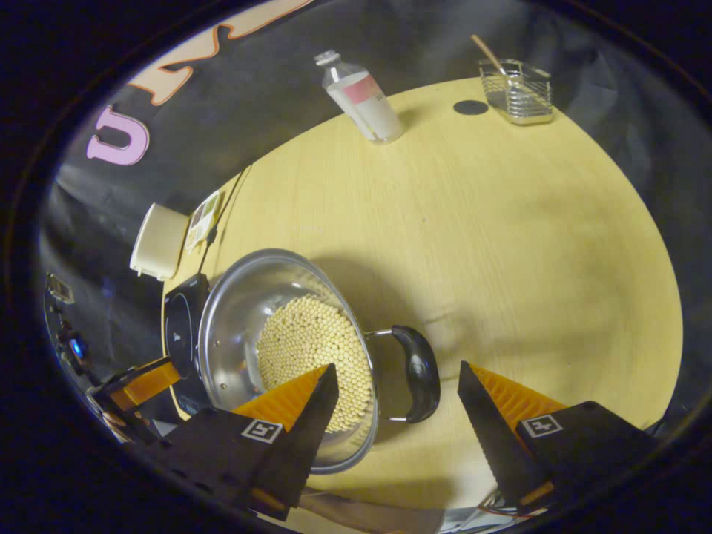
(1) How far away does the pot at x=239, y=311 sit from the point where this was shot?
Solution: roughly 0.298 meters
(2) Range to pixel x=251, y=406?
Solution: roughly 0.088 meters
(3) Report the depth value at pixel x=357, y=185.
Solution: roughly 0.304 meters
